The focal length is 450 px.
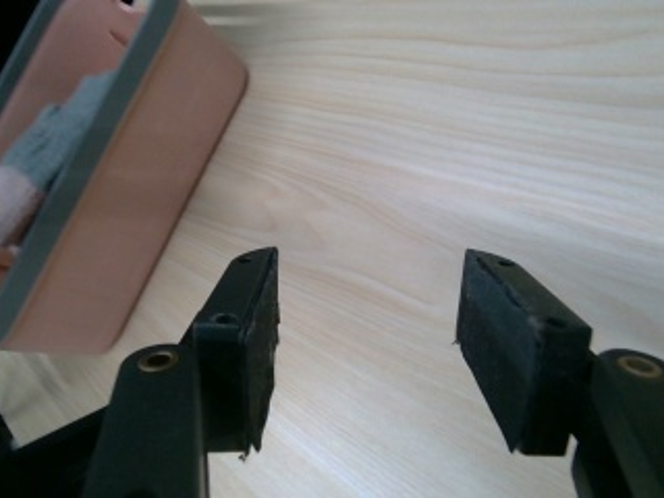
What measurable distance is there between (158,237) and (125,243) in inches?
0.99

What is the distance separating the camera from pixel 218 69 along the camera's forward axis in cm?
30.9

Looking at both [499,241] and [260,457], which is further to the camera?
[260,457]

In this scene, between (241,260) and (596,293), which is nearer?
(241,260)

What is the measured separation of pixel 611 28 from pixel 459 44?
71 mm

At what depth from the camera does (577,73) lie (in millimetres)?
206

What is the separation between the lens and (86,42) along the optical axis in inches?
15.59

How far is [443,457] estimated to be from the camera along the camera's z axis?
187mm

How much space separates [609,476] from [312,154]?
0.786 ft

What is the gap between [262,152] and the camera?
0.304m

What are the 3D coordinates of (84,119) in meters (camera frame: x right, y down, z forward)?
(-0.174, -0.091, 0.312)

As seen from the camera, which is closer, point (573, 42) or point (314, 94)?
point (573, 42)

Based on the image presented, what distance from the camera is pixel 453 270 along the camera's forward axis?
0.209 m

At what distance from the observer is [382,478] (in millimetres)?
197

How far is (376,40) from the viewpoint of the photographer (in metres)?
0.280

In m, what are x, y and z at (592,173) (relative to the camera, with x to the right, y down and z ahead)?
(0.109, -0.032, 0.190)

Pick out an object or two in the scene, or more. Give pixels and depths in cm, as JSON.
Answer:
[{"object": "cloth", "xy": [25, 173], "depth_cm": 30.5}, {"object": "tray", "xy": [146, 208], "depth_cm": 30.1}]

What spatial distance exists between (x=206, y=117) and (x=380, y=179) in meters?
0.143
